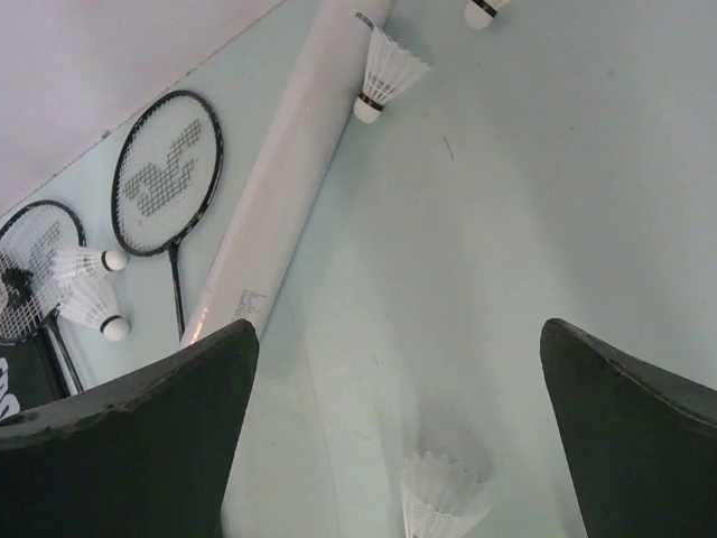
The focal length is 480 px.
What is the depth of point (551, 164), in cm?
37.4
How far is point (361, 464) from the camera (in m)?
0.383
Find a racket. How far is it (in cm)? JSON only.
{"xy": [171, 151], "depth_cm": 61.6}
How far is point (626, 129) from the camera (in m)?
0.353
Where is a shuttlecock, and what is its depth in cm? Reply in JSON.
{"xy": [396, 70], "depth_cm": 44.6}
